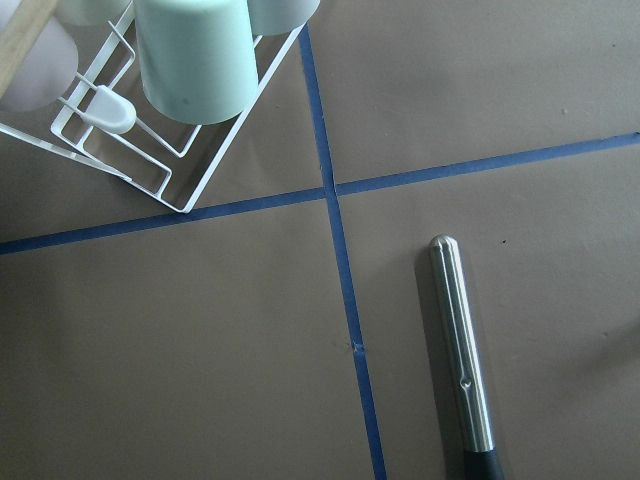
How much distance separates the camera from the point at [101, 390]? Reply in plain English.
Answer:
The photo places the point at [101, 390] at a depth of 390 mm.
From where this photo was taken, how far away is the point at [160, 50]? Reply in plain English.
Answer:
The scene depth at the point at [160, 50] is 259 mm.
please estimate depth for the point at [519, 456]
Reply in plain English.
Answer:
In camera coordinates, the point at [519, 456] has a depth of 387 mm.
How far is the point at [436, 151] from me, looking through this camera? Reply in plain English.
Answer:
The distance from the camera to the point at [436, 151] comes out to 392 mm.
